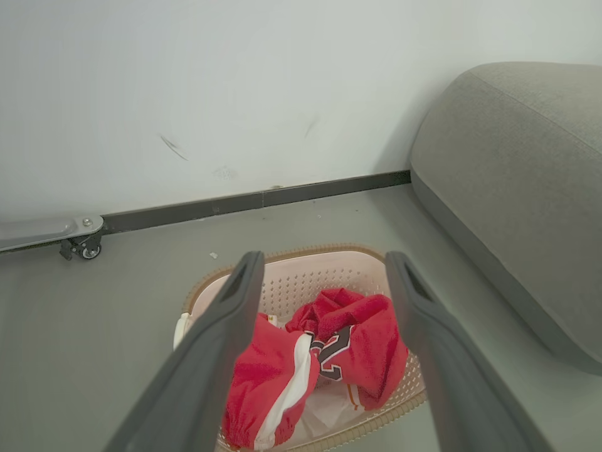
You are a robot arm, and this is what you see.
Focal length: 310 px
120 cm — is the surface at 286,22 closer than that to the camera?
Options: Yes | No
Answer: Yes
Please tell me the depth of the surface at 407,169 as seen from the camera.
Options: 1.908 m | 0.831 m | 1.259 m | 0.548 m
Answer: 0.831 m
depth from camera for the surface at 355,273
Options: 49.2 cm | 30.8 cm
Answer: 49.2 cm
